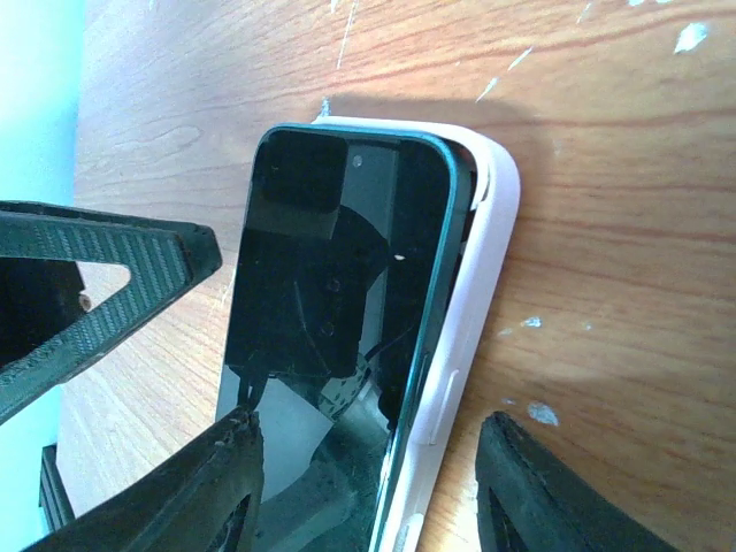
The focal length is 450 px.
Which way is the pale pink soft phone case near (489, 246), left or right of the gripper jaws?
right

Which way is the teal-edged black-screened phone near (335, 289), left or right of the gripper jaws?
left

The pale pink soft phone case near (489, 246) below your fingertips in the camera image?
no

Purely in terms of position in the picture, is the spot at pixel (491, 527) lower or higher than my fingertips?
lower

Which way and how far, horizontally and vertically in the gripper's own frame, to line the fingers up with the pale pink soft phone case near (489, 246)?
0.023 m to the right; 0.036 m up

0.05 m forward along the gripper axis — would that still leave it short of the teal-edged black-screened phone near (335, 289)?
no

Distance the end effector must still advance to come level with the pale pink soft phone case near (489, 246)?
0.012 m

